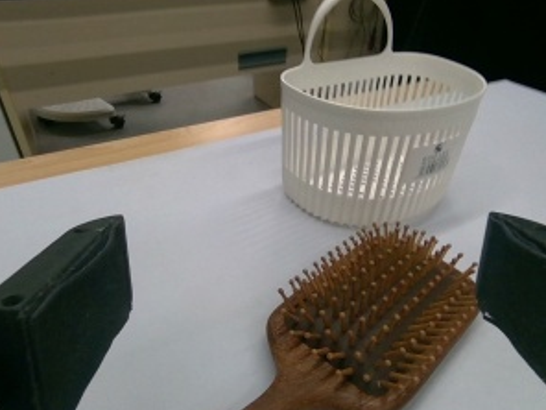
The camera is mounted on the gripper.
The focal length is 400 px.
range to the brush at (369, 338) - 21 centimetres
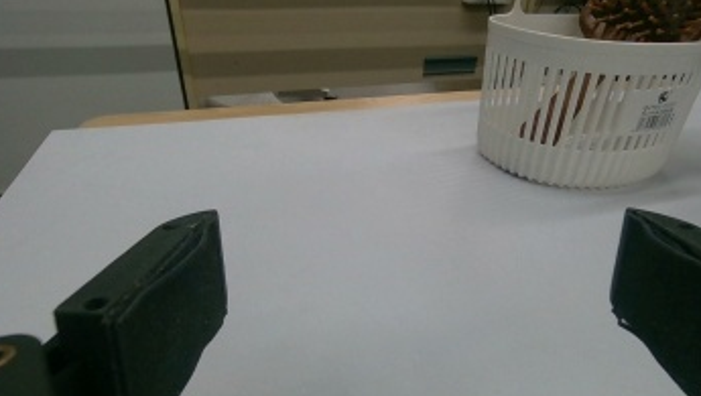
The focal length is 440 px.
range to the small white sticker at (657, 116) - 28 centimetres
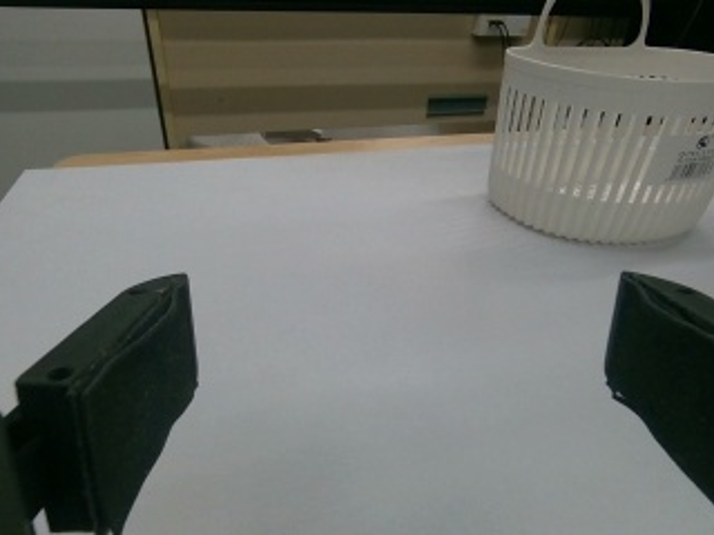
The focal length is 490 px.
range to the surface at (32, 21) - 110 centimetres
